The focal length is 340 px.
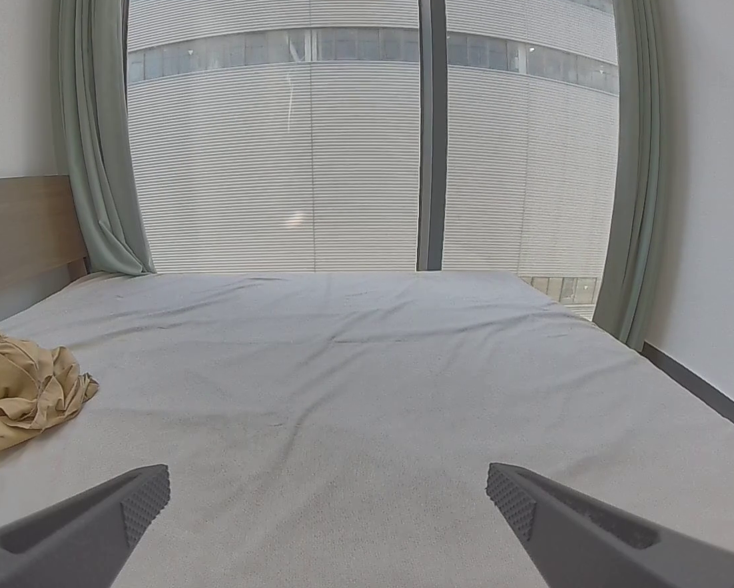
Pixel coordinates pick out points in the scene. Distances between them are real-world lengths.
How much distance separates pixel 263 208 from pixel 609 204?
172.3 centimetres

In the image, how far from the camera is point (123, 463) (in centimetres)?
38.9

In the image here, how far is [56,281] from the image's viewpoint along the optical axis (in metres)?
1.11

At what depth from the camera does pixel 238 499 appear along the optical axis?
1.208 ft

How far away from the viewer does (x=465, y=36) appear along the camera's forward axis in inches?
50.62

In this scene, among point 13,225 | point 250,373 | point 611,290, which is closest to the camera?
point 250,373

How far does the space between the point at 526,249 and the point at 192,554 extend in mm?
1688

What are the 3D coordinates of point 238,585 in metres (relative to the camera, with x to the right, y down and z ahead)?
(-0.120, 0.292, 0.263)

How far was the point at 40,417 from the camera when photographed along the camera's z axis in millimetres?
389

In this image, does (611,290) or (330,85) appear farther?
(611,290)

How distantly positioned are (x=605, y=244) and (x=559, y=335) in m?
1.11

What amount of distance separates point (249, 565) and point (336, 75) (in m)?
1.65

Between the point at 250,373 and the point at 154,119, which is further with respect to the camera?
the point at 154,119

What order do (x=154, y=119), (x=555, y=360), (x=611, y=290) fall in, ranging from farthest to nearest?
(x=611, y=290) → (x=154, y=119) → (x=555, y=360)

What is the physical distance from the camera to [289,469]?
0.42 meters

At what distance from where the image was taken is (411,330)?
887mm

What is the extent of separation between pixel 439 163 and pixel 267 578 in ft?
4.75

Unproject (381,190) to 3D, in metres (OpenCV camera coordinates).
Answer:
(0.072, -0.469, 1.533)

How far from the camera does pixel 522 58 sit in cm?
133.3

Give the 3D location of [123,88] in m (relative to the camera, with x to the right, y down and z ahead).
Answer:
(-1.009, -0.883, 1.103)

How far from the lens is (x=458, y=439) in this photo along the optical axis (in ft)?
1.63

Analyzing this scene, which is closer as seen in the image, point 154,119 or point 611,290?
point 154,119

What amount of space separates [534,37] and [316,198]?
129.6 cm
